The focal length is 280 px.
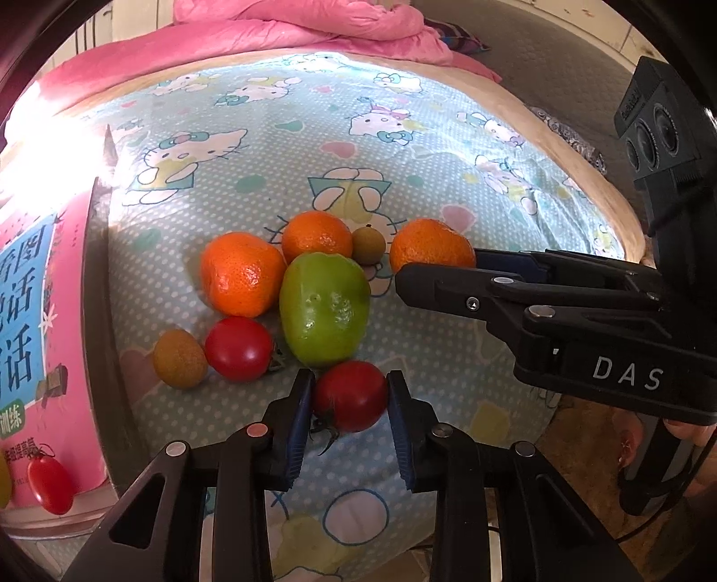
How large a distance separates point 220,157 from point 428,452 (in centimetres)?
23.7

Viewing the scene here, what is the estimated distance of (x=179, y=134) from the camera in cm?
19.1

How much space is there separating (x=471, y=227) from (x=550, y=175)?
27.9 centimetres

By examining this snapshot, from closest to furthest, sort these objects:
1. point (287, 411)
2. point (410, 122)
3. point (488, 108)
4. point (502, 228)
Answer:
1. point (287, 411)
2. point (502, 228)
3. point (410, 122)
4. point (488, 108)

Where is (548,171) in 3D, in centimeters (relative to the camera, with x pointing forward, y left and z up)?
(31.1, -30.3, 21.0)

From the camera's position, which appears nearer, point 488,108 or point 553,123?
point 488,108

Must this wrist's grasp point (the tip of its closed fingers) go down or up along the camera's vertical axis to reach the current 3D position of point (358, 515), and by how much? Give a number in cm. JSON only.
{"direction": "down", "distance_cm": 5.7}

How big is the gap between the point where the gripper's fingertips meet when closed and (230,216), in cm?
12.3

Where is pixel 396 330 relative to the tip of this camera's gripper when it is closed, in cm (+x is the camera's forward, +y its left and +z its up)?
(1.2, -2.3, 2.3)

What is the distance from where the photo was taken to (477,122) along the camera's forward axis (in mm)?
347

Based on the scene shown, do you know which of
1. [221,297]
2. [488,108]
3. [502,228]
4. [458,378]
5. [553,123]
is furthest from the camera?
[553,123]

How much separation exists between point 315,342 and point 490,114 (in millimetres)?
539

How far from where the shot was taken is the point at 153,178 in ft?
0.517

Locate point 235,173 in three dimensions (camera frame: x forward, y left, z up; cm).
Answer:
(17.5, 8.8, 10.0)

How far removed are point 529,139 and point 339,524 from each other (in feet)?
1.951

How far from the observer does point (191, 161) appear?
174 mm

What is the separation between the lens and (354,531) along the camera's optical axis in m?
0.093

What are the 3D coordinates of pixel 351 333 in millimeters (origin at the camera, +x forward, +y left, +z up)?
(114, 1, -11)

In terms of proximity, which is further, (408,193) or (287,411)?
(408,193)

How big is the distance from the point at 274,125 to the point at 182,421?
257 mm

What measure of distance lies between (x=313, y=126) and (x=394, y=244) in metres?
0.188

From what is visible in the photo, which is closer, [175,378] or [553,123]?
[175,378]

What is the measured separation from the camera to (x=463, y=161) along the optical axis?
25.0cm

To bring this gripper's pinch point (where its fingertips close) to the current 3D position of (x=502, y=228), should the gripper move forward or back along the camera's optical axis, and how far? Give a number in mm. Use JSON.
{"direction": "forward", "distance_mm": 68}

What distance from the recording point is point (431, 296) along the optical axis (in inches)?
4.16

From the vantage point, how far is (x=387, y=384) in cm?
11.2

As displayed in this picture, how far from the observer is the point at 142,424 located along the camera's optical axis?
0.094m
